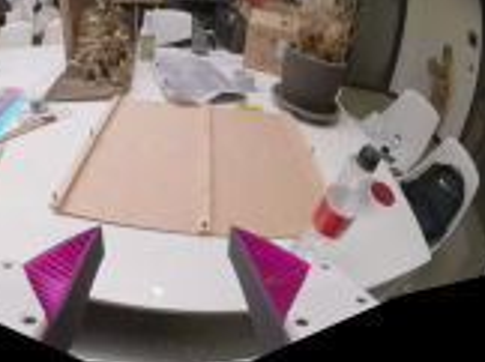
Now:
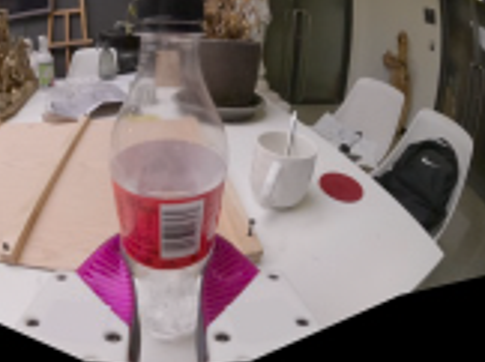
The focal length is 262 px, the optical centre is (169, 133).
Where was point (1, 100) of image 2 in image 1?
[120, 75]
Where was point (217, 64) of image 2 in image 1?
[315, 79]
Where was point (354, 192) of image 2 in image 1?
[388, 199]
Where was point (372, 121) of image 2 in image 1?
[410, 129]
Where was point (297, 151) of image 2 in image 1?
hidden
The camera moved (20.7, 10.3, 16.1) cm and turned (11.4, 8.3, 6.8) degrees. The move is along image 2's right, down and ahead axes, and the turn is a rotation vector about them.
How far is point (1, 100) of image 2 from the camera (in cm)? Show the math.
Same point in image 1: (120, 75)
Lens distortion: too large to triangulate
Depth ≈ 65.1 cm
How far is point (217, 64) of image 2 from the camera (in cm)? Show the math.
Same point in image 1: (315, 79)
Lens distortion: too large to triangulate
Depth ≈ 61.0 cm
